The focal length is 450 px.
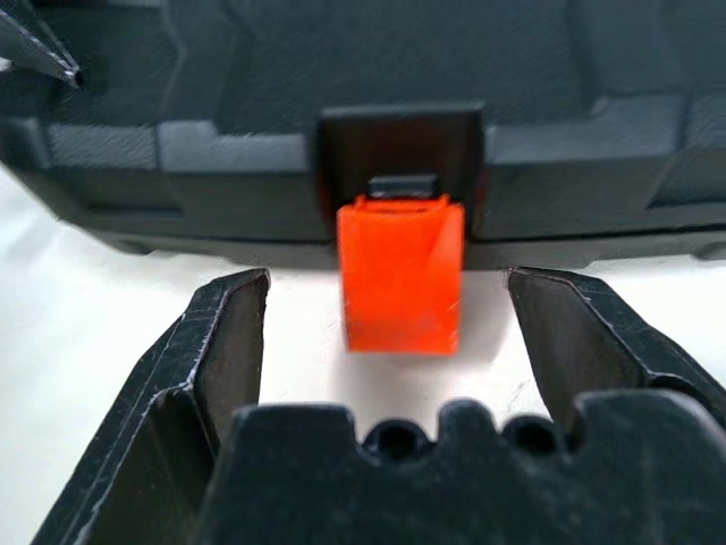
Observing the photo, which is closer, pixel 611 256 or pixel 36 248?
pixel 611 256

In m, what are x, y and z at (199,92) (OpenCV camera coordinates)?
(-0.039, -0.042, 0.109)

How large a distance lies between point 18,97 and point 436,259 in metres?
0.12

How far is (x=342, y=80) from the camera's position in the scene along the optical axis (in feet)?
0.34

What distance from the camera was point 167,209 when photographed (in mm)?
124

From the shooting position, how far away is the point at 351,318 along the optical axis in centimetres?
10.9

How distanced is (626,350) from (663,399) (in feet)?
0.04

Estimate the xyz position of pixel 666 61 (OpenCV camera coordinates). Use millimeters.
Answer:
(68, -46, 100)

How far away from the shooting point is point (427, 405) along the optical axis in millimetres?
126

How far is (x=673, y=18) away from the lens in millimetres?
106

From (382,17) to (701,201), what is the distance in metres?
0.09

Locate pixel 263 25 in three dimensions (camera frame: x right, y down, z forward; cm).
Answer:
(-2.5, -6.2, 11.6)

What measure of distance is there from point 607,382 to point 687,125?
0.206 ft

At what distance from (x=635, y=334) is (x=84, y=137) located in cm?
12.5

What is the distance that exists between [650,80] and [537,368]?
67mm

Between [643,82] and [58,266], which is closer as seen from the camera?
[643,82]

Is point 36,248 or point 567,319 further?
point 36,248

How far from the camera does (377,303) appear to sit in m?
0.11

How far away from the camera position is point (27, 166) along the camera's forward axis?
0.375ft

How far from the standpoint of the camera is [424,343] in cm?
10.9

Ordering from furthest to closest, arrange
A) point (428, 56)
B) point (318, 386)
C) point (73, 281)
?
point (73, 281) > point (318, 386) > point (428, 56)

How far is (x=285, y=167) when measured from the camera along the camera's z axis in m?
0.10

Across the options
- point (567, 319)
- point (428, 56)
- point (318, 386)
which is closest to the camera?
point (567, 319)
